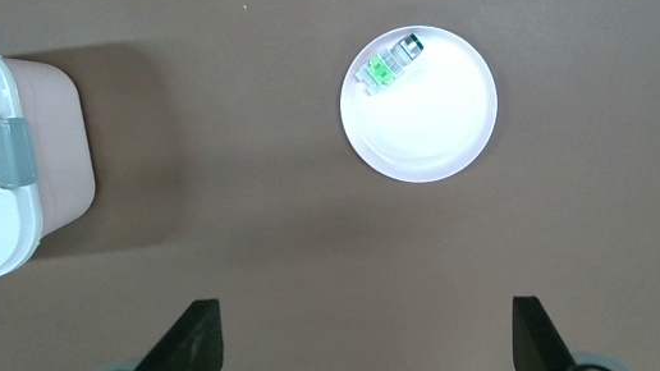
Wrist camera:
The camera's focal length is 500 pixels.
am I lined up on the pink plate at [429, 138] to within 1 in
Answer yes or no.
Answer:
no
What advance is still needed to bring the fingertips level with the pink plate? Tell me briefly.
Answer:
17.4 in ahead.
